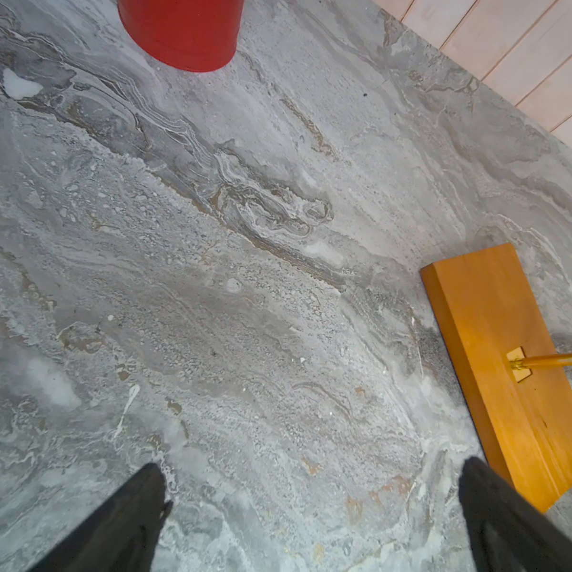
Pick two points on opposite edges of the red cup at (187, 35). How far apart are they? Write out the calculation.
Actual size ≈ 7.9 cm
Edges: (130, 35), (237, 35)
Size in pixels = 237 - 130 = 107 px
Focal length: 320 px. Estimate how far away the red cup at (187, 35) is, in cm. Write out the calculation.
Distance = focal length × actual size / size in pixels = 320 × 7.9 / 107 = 23.6 cm
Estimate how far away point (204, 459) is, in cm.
19.4
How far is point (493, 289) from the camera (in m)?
0.307
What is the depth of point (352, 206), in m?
0.288
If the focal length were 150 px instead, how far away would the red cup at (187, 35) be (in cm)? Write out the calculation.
Distance = focal length × actual size / size in pixels = 150 × 7.9 / 107 = 11.1 cm
